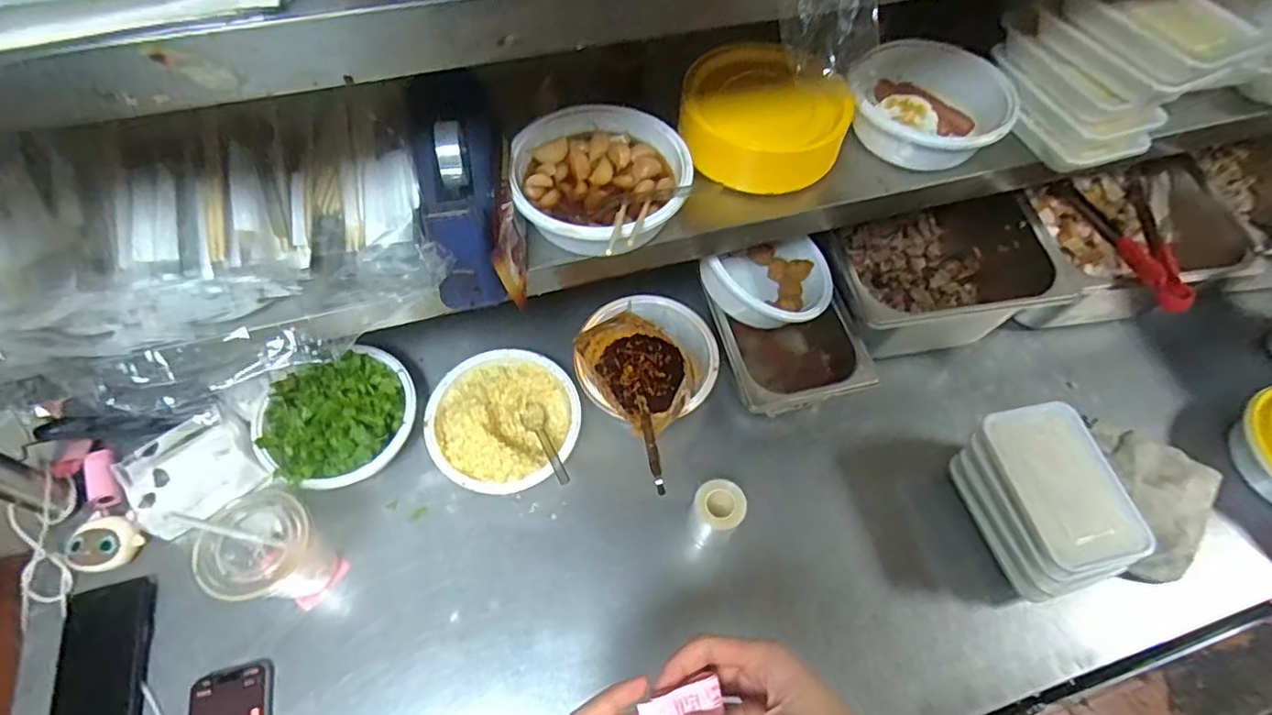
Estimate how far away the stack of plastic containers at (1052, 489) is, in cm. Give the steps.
Edges: (995, 412), (1098, 582)
Real size ≈ 21.6 cm
Size in pixels = √((1098 - 995)² + (582 - 412)²) = 199 px
Focal length ≈ 610 px
Distance = focal length × real size / size in pixels = 610 × 21.6 / 199 = 66.2 cm
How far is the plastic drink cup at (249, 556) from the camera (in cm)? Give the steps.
Edges: (190, 564), (349, 564)
Real size ≈ 15.4 cm
Size in pixels = 349 - 190 = 159 px
Distance = focal length × real size / size in pixels = 610 × 15.4 / 159 = 59.1 cm
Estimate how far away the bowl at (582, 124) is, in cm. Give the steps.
Edges: (507, 176), (693, 176)
Real size ≈ 17.9 cm
Size in pixels = 693 - 507 = 186 px
Distance = focal length × real size / size in pixels = 610 × 17.9 / 186 = 58.7 cm
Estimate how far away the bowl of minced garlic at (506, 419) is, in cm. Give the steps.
Edges: (424, 422), (581, 422)
Real size ≈ 18.4 cm
Size in pixels = 581 - 424 = 157 px
Distance = focal length × real size / size in pixels = 610 × 18.4 / 157 = 71.5 cm
